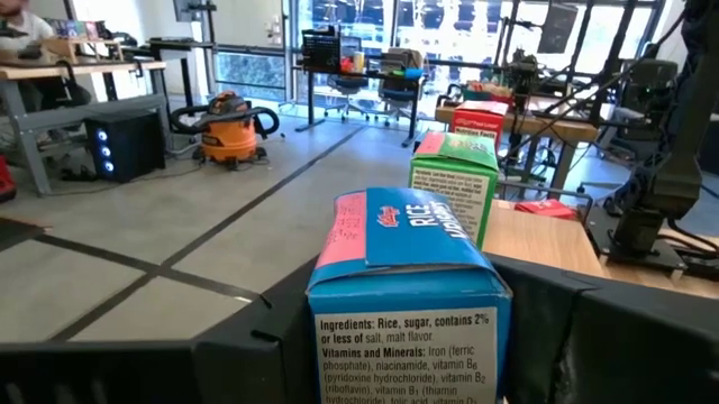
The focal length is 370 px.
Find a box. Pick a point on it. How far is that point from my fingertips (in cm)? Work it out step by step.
Where the fingertips would meet: pixel (396, 269), depth ≈ 11.0 cm
Box: pixel (455, 170), depth ≈ 18.1 cm
Ahead = object depth - fingertip depth = 18.1 - 11.0 = 7.1 cm
Right of the fingertips ≈ 3.6 cm
Down from the fingertips ≈ -3.7 cm
Distance = √(ahead² + right² + down²) = √(7.1² + 3.6² + (-3.7)²) = 8.8 cm
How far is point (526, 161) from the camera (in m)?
3.11
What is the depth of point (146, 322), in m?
1.56
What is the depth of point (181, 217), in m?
2.49
